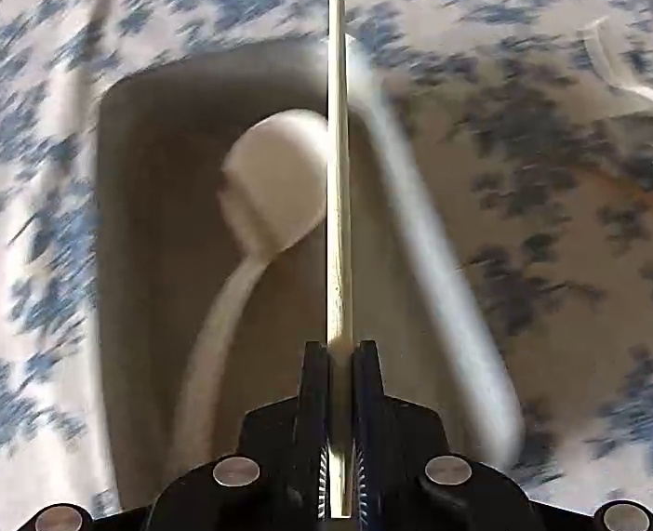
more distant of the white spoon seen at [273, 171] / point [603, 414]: white spoon seen at [273, 171]
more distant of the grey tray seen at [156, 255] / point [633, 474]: grey tray seen at [156, 255]
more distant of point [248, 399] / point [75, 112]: point [75, 112]
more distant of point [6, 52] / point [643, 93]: point [6, 52]
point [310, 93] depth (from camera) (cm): 26.4
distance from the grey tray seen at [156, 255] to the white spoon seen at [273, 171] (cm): 6.6
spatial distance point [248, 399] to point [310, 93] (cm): 14.3
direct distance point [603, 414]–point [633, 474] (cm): 2.9
